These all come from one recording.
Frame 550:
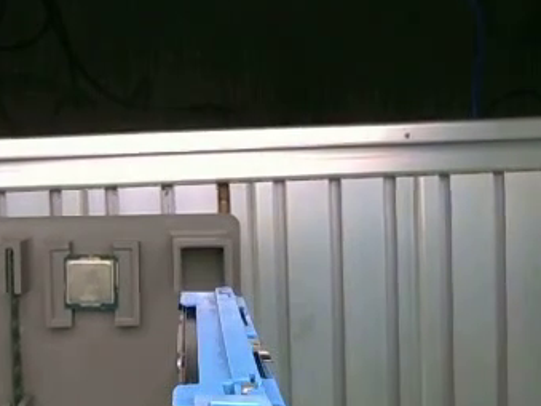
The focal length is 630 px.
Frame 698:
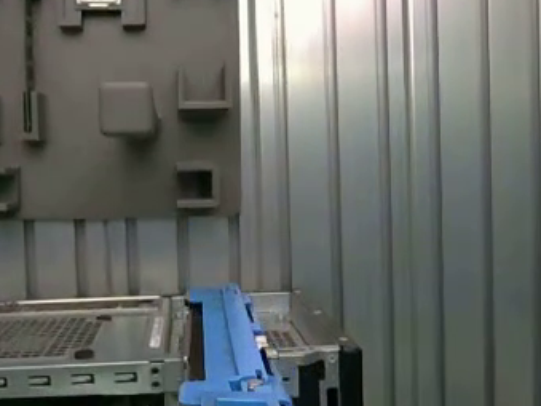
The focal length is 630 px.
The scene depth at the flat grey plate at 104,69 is 18.2 in.
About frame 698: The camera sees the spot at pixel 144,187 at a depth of 18.7 in.
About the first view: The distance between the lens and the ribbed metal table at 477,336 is 19.0 in.
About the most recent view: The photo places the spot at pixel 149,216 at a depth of 18.8 in.
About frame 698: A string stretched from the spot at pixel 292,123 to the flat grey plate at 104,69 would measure 5.9 in.
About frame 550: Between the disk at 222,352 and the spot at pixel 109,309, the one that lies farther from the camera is the spot at pixel 109,309.
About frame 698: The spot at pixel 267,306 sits 19.0 in from the camera.
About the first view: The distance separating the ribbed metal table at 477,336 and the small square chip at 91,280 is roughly 11.1 in.
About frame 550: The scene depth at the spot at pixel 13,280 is 15.8 in.
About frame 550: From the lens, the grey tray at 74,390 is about 17.0 in away.
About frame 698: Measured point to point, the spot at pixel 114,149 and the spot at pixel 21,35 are 4.3 in apart.
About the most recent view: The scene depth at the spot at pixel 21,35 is 17.8 in.
